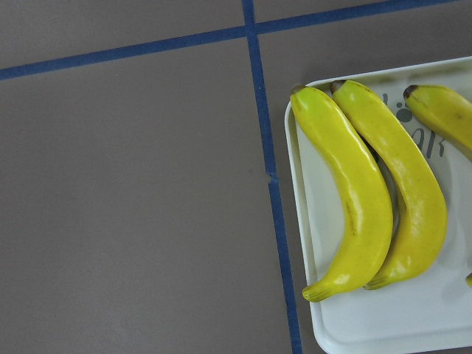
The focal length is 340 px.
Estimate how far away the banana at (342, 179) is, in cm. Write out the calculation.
True size: about 16.1 cm
Edges: (338, 107), (349, 290)
Size in the image = sqrt((349 - 338)^2 + (290 - 107)^2) = 183 px
Distance from the camera = focal length * true size / size in the image = 340 * 16.1 / 183 = 29.9 cm
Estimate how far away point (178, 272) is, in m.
0.343
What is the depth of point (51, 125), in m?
0.331
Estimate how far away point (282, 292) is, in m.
0.341
